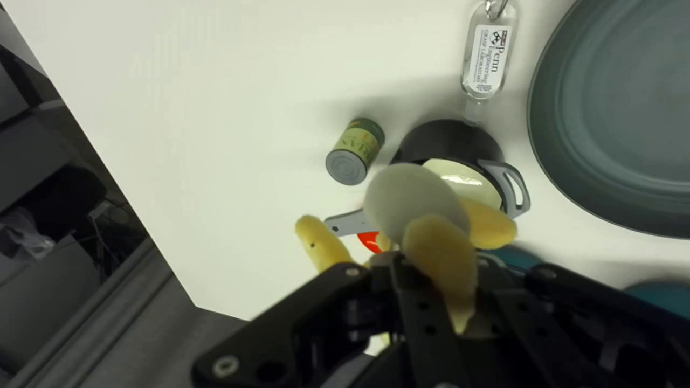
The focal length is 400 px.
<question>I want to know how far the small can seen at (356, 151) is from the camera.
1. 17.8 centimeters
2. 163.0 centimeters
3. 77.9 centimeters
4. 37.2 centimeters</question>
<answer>4. 37.2 centimeters</answer>
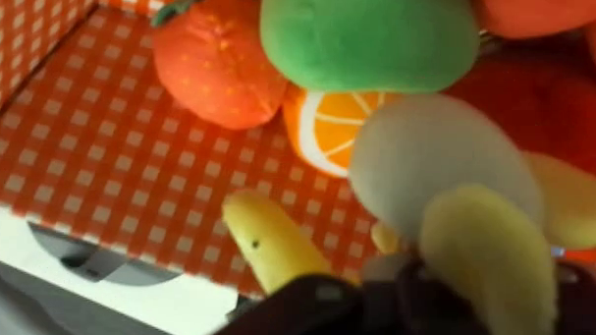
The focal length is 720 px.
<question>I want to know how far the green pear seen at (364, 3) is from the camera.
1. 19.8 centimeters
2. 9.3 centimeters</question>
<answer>1. 19.8 centimeters</answer>
